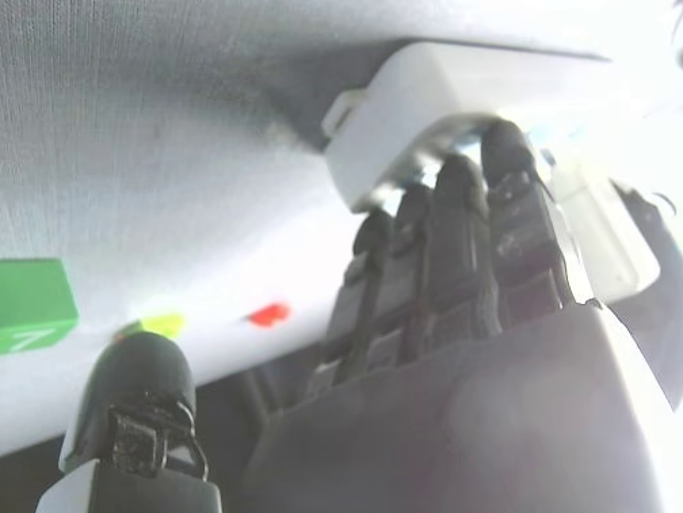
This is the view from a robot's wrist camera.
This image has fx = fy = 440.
Give me the range from the camera to pixel 305,220. Report lengths in cm.
27.9
How far are pixel 473,25 and pixel 405,52 from each other? Report lengths in cm.
3.2
I'd like the distance from the camera to pixel 473,25. Report lengths in cm.
17.4
